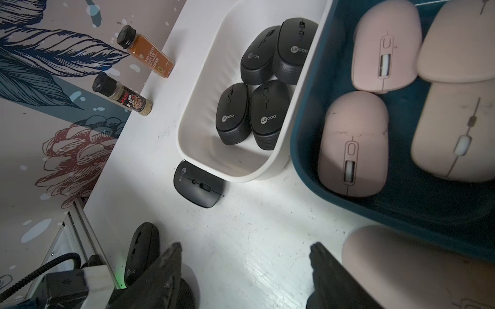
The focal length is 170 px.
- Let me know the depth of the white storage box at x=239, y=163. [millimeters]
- The range from the camera to the white storage box at x=239, y=163 is 257 mm.
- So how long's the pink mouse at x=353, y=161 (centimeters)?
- Measured along its longest side, the pink mouse at x=353, y=161 is about 10.1 cm.
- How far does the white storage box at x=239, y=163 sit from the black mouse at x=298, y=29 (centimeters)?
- The direct distance between the black mouse at x=298, y=29 and the white storage box at x=239, y=163 works out to 18.5 cm.
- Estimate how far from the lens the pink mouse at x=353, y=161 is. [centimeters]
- The camera sees the pink mouse at x=353, y=161 at a depth of 16.0 cm.
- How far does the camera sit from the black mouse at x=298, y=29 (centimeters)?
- From the lens, the black mouse at x=298, y=29 is about 22.5 cm away.
